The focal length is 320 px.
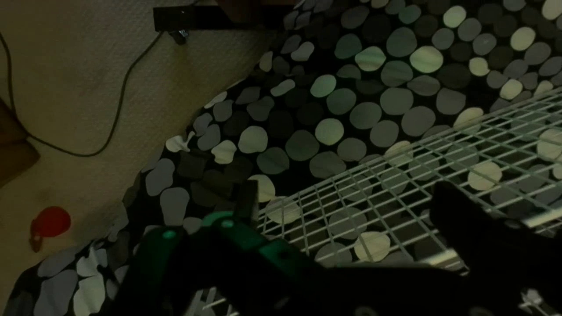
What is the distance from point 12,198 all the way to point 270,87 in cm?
132.7

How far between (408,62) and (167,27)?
90.6 cm

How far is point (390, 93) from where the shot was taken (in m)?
0.463

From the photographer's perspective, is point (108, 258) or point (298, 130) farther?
point (108, 258)

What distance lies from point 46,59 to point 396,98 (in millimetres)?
1280

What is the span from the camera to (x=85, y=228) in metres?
1.323

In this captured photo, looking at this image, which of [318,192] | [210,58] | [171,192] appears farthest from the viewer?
[210,58]

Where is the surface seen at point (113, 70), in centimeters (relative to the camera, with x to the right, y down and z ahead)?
(-62.0, -32.7, 118.3)

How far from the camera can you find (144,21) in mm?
1145

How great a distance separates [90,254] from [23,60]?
0.909 meters

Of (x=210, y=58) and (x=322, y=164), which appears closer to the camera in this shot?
(x=322, y=164)

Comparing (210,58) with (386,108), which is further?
(210,58)

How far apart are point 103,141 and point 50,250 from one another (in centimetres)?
54.1

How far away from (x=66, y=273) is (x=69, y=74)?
2.690 feet

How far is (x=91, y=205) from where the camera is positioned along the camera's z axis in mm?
1300

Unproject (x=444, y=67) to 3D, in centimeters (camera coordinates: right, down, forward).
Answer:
(22.6, -12.8, 44.9)

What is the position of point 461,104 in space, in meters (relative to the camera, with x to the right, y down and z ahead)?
(0.251, -0.077, 0.453)

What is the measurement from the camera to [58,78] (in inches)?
46.94

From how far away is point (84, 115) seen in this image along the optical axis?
122.2 cm

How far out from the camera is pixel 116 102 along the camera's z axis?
1.209m

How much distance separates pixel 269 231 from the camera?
476mm

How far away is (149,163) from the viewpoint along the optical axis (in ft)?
2.217

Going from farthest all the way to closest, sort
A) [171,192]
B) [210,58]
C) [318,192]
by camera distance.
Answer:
[210,58] → [171,192] → [318,192]
